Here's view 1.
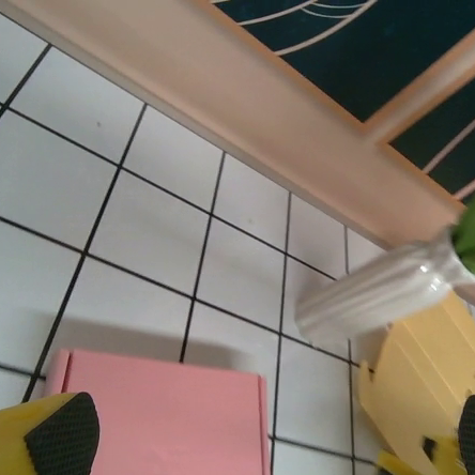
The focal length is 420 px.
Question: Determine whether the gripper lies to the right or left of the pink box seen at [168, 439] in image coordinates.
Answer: right

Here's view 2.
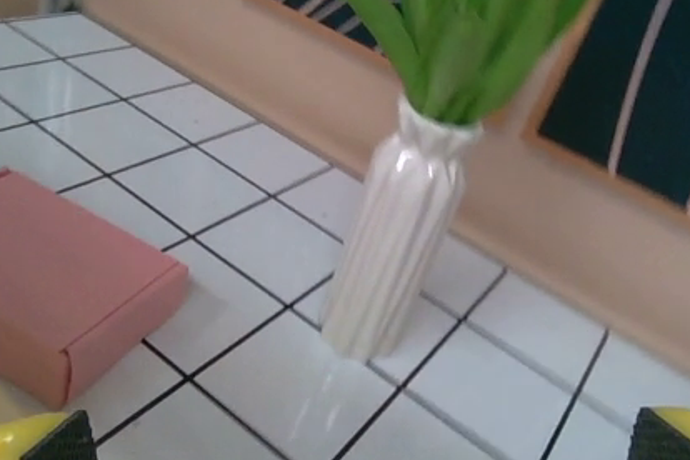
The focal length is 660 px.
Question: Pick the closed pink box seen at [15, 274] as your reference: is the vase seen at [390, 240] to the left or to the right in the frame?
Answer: right

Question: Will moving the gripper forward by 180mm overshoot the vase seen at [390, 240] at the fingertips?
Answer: no

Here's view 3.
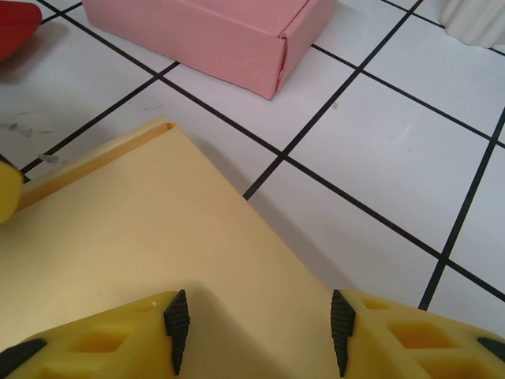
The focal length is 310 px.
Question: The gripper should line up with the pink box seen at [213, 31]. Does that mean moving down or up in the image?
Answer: up

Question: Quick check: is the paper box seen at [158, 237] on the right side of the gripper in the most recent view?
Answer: no

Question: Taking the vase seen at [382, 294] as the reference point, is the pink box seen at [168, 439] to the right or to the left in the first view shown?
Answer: left

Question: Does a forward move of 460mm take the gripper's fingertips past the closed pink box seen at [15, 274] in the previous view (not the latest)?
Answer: yes

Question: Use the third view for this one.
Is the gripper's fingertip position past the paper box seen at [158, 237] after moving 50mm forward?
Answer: yes

